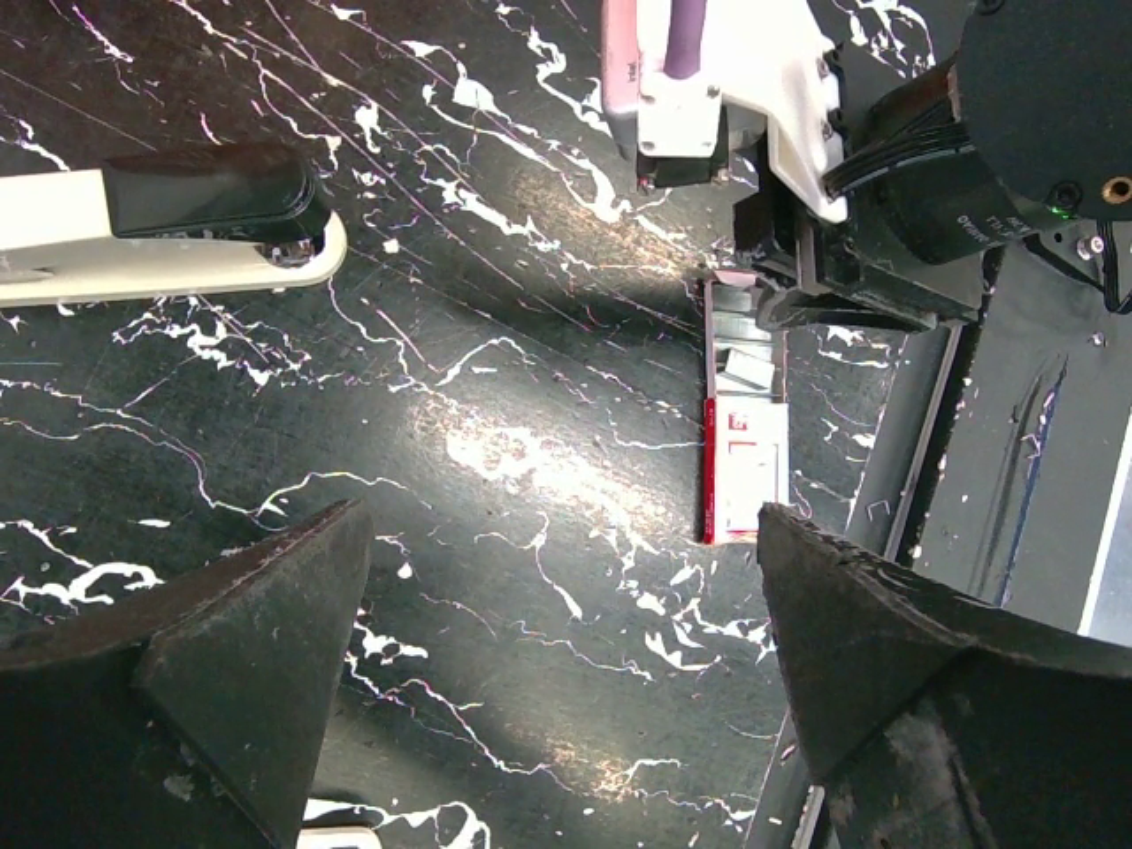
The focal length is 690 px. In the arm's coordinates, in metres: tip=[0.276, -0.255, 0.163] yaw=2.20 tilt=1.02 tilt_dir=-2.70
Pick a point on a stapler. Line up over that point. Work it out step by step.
Stapler: pixel (225, 216)
Going straight down, the gripper lands at: (462, 518)
Offset right in the picture ≈ -0.087 m
Offset up in the picture ≈ 0.096 m
Picture right, in the arm's axes = (cos(yaw), sin(yaw)) = (cos(2.20), sin(2.20)) = (-0.589, 0.808)
Picture up, in the arm's axes = (-sin(yaw), cos(yaw)) = (-0.808, -0.589)
Move = offset right · picture right + offset up · picture up = -0.087 · (-0.589, 0.808) + 0.096 · (-0.808, -0.589) = (-0.026, -0.127) m
Target = tip + move = (0.276, -0.255) + (-0.026, -0.127) = (0.250, -0.382) m
Distance to move = √((-0.026)² + (-0.127)²) = 0.130 m
Lined up already (within 0.02 m)? 0.130 ≥ 0.02, so no
